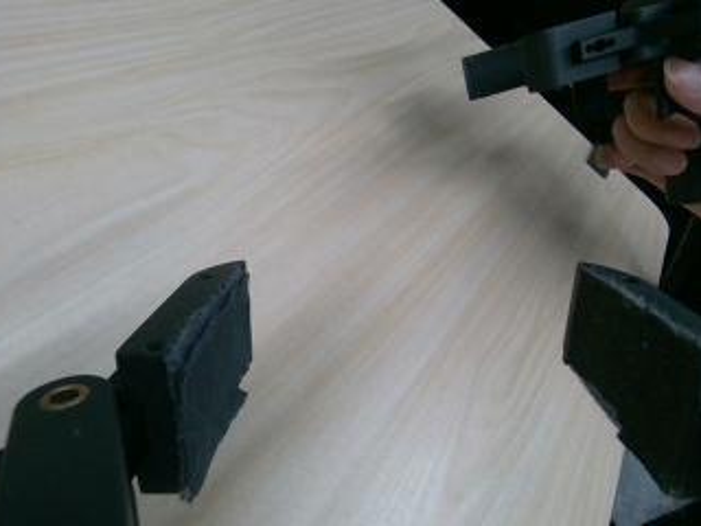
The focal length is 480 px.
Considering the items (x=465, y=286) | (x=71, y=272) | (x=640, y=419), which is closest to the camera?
(x=640, y=419)

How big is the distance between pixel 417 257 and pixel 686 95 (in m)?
0.153

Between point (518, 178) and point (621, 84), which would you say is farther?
point (518, 178)

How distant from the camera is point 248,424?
0.155m

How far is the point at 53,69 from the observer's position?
19.5 centimetres

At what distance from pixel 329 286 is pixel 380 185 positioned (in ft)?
0.242

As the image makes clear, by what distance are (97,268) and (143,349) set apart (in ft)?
0.354

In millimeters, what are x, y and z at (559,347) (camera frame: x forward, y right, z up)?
(244, 109, -44)

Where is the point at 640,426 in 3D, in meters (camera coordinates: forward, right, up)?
(0.077, 0.049, -0.027)

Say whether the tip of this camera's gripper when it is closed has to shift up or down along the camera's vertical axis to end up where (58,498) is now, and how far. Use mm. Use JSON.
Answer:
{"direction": "down", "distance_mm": 17}

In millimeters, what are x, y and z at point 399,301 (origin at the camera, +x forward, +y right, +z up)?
(212, 22, -17)

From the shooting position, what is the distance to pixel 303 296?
0.191m

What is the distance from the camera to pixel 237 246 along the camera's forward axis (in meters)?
0.190

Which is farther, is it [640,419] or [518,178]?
[518,178]

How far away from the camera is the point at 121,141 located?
0.192 meters

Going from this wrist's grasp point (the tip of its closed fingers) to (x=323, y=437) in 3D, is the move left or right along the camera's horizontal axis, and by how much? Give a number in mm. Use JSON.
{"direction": "left", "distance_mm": 23}

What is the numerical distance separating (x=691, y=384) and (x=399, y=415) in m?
0.124

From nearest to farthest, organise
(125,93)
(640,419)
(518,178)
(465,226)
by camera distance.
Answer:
(640,419)
(125,93)
(465,226)
(518,178)

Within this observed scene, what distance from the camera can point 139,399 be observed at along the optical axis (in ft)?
0.225

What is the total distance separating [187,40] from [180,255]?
0.127m

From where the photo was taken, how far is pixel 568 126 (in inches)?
15.74

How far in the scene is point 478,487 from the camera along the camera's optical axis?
0.179 meters

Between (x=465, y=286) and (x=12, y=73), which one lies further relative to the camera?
(x=465, y=286)

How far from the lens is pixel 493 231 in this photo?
10.72 inches

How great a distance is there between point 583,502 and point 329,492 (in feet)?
0.386

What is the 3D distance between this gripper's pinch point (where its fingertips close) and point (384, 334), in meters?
0.088

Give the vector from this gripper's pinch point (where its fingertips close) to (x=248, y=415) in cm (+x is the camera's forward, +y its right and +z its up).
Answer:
(4.4, -4.7, -4.2)
